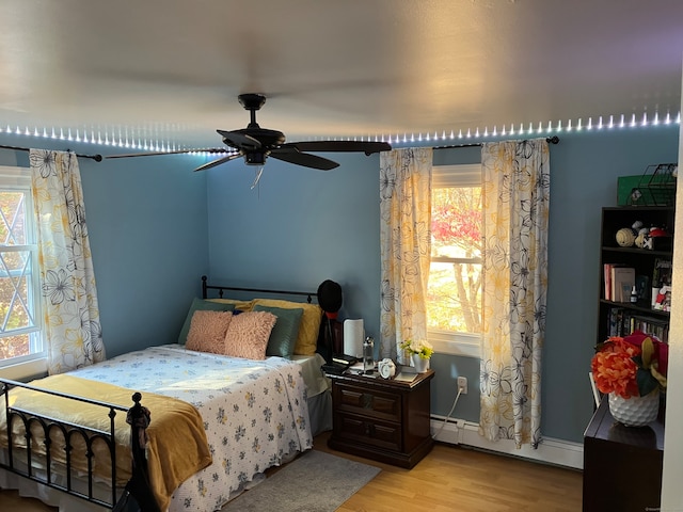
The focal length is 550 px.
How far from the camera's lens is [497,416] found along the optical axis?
3871mm

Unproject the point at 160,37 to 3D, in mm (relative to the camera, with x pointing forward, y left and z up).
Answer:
(1731, 569, 686)

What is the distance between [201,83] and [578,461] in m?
3.33

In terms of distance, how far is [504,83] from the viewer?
91.4 inches

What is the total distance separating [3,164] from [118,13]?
265cm

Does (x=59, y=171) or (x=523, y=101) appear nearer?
(x=523, y=101)

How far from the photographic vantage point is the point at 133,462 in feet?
8.73

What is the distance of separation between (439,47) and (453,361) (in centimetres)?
279

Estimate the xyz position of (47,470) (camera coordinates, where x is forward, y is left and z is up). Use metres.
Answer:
(3.02, 1.61, -1.18)

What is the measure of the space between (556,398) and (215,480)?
90.3 inches

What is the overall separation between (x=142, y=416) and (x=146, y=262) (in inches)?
84.5

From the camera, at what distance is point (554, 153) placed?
143 inches

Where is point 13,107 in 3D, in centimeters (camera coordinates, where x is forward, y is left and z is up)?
(280, 167, 76)

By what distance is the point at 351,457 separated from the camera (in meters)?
3.94

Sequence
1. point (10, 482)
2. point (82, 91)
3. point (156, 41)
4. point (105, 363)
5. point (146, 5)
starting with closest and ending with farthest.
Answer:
point (146, 5) < point (156, 41) < point (82, 91) < point (10, 482) < point (105, 363)

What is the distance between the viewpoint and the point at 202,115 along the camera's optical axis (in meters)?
3.04

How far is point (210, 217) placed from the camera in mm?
5172

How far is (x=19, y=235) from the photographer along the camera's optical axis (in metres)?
3.83

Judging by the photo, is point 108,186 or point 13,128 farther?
point 108,186

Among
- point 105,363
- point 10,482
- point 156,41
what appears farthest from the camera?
point 105,363

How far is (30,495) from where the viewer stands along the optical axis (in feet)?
10.6

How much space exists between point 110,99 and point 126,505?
1919 mm

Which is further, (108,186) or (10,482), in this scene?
(108,186)
